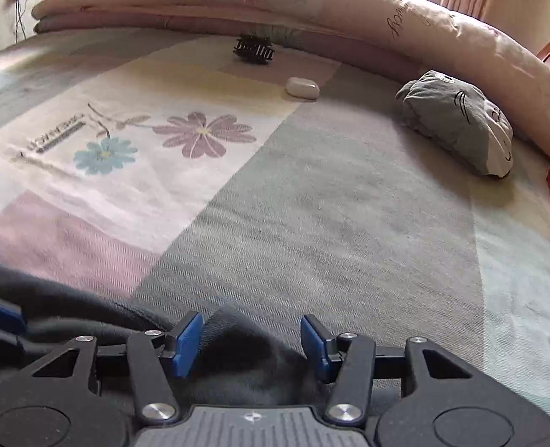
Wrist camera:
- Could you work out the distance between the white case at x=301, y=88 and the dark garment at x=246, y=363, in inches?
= 15.5
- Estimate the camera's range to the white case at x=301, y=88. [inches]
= 16.8
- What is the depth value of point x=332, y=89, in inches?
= 19.0
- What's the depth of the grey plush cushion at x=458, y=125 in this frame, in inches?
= 14.0
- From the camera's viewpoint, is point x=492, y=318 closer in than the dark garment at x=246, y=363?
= No
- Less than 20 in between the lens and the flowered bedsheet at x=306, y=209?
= Yes
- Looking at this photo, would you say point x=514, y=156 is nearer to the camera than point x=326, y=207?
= No
